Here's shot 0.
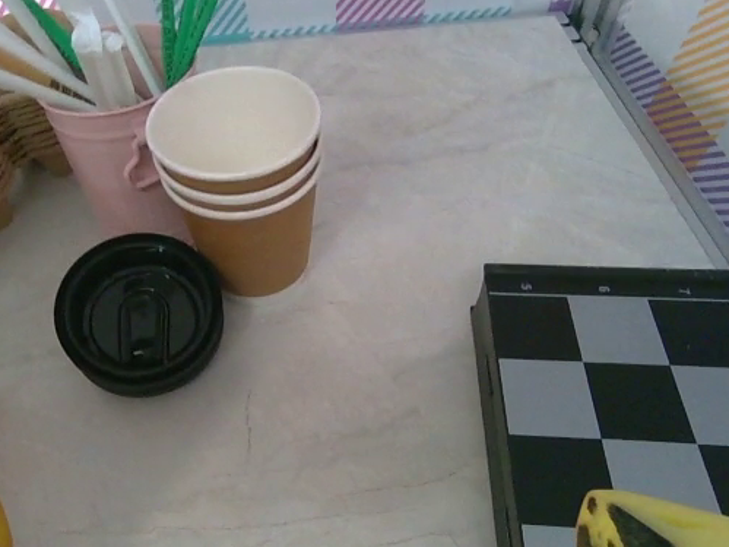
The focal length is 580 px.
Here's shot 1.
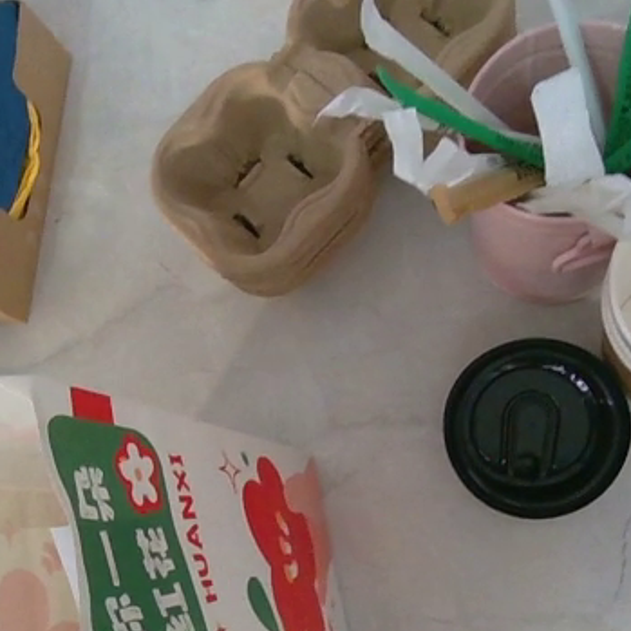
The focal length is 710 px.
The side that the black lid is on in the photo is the right.
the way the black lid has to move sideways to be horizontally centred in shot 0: right.
